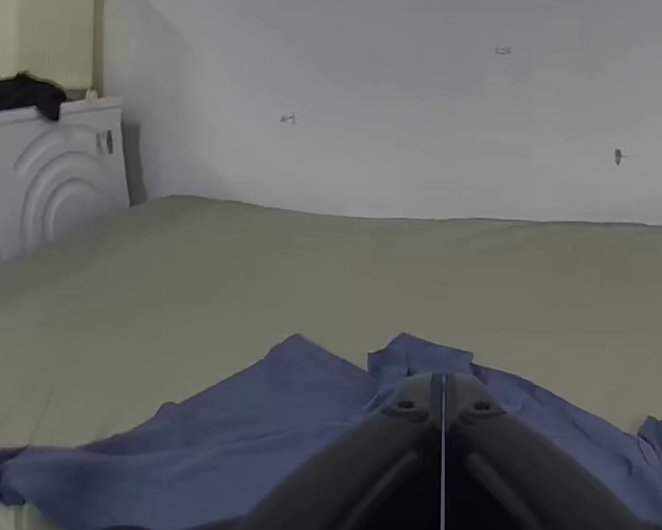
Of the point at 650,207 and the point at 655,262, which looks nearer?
the point at 655,262

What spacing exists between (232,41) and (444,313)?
112.3 centimetres

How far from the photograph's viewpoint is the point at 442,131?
1221mm

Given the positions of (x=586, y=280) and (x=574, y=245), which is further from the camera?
(x=574, y=245)

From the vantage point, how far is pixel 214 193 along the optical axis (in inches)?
61.34

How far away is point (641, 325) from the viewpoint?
1.954 feet

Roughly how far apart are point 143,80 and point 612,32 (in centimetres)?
155.6

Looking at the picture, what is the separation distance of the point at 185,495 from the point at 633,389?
511mm

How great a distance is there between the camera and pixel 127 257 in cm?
100.2

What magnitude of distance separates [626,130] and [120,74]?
1732 mm

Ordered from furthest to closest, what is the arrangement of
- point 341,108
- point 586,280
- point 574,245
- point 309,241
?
point 341,108 > point 309,241 > point 574,245 > point 586,280

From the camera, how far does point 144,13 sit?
1436mm

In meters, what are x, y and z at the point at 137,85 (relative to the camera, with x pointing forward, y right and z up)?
(1.538, -0.737, 0.607)

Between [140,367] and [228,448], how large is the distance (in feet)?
0.71

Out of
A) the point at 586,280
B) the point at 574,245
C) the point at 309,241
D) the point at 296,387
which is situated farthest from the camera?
the point at 309,241

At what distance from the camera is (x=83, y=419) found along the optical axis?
0.51m

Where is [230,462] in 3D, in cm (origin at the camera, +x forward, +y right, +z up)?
(45.6, -11.1, -20.3)

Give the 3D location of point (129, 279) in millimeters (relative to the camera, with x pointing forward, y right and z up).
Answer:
(900, -409, -41)

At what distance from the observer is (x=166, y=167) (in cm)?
160.0

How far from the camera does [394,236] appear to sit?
1.08m

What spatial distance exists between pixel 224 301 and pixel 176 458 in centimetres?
37.1

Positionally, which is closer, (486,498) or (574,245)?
(486,498)

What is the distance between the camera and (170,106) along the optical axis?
151.3 centimetres
